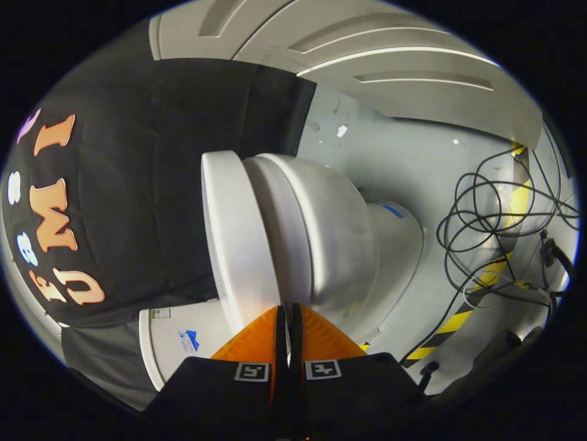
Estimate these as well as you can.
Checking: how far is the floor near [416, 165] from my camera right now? 18.4 inches
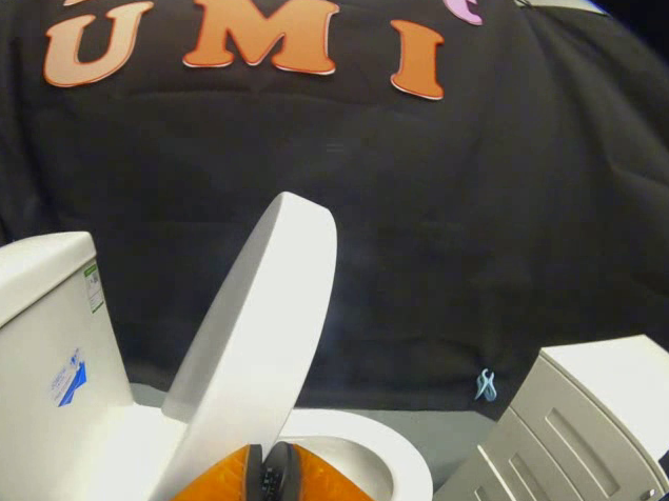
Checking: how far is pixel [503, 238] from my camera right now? 46.2 inches
